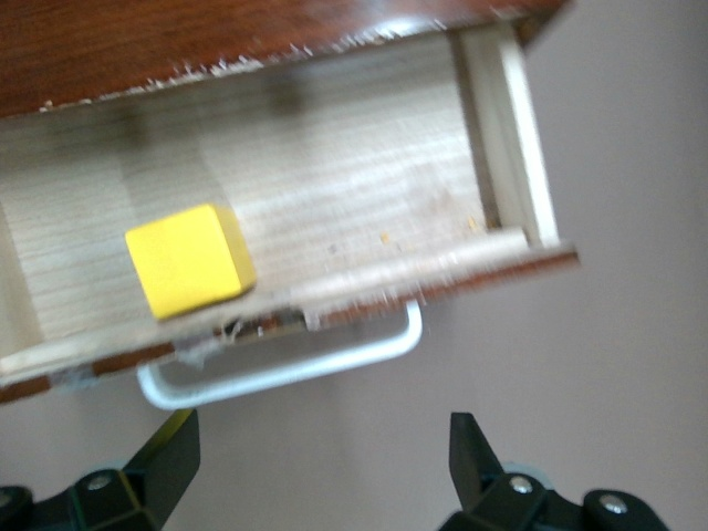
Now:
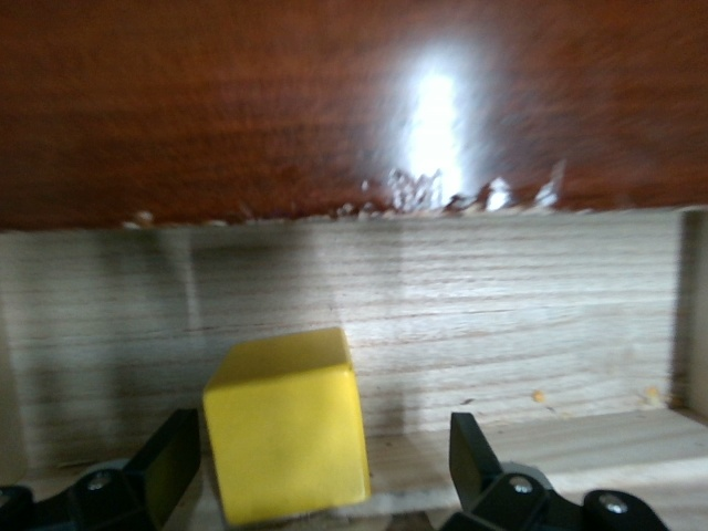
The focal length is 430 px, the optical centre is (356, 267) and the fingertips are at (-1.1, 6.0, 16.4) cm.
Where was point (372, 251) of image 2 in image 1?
[242, 154]
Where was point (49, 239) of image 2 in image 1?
[31, 183]
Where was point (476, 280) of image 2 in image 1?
[317, 160]
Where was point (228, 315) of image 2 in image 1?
[155, 214]
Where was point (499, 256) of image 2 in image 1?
[329, 140]
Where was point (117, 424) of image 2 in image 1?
[97, 300]
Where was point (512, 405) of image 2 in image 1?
[367, 248]
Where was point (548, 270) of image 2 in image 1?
[368, 145]
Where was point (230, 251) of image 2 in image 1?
[147, 171]
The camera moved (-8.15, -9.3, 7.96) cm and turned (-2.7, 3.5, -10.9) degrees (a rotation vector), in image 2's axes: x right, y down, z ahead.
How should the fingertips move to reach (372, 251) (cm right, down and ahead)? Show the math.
Match in image 1: (242, 154)
Lens distortion: small
With the camera's turn undone = (242, 154) rotated by (2.7, -3.5, 10.9) degrees = (238, 107)
Shift in y = 107 - 251 = -144 px
Pixels from centre = 107 - 267 = -160 px
Depth = (focal length × move down - pixels from centre × move ahead) / shift = (430 × (-9.3) - (-160) × 7.96) / (-144) = (-3999 - (-1273.6)) / (-144) = -2725.4 / (-144) = 18.9 cm
Right of the camera = (x - centre x) × depth / focal length = (372 - 356) × 18.9 / 430 = 0.7 cm
Down from the camera = (y - centre y) × depth / focal length = (251 - 267) × 18.9 / 430 = -0.7 cm
From the fingertips = (right, down, depth) - fingertips = (0.7, -0.7, 18.9) - (-1.1, 6.0, 16.4) = (1.8, -6.7, 2.5) cm
Between the fingers? no
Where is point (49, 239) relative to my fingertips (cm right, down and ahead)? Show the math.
Match in image 1: (31, 183)
Lens distortion: small
With the camera's turn undone = (31, 183) rotated by (2.7, -3.5, 10.9) degrees = (8, 90)
Shift in y = 90 - 239 = -149 px
Pixels from centre = 90 - 267 = -177 px
Depth = (focal length × move down - pixels from centre × move ahead) / shift = (430 × (-9.3) - (-177) × 7.96) / (-149) = (-3999 - (-1408.92)) / (-149) = -2590.08 / (-149) = 17.4 cm
Right of the camera ≈ -12.6 cm
Down from the camera ≈ -1.1 cm
From the fingertips = (right, down, depth) - fingertips = (-12.6, -1.1, 17.4) - (-1.1, 6.0, 16.4) = (-11.5, -7.1, 1.0) cm
Between the fingers? no
